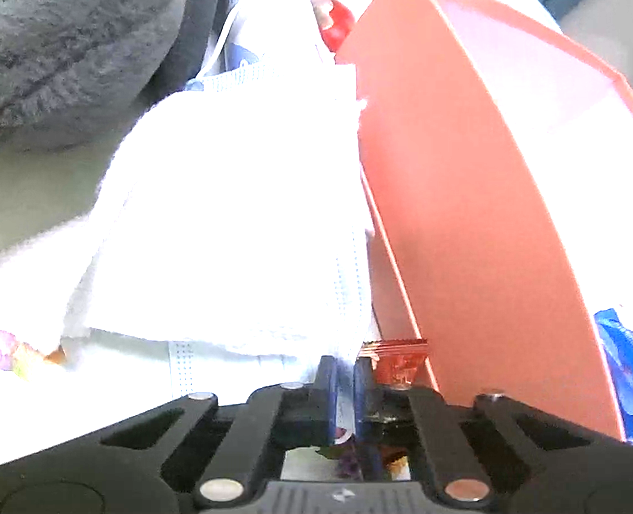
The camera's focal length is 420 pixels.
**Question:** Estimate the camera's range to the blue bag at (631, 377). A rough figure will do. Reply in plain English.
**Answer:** Roughly 202 mm.

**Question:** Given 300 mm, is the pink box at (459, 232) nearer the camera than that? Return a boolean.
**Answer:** true

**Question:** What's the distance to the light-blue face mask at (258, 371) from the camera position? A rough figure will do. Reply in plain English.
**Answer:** It's about 183 mm away.

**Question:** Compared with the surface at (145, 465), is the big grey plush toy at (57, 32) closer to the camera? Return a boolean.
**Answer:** false

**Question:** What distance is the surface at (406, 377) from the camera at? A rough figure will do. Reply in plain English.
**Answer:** Somewhere near 186 mm.

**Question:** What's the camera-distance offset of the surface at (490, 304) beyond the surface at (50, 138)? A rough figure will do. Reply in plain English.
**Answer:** The gap is 42 mm.

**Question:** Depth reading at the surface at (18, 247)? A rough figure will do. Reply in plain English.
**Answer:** 155 mm.

